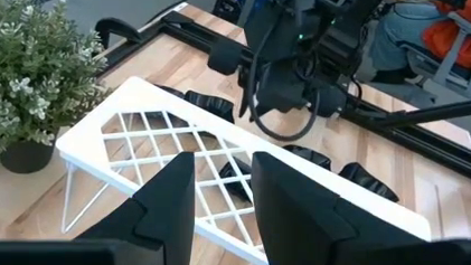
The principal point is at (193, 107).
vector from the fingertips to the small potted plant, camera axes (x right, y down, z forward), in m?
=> (-0.186, -0.055, 0.233)
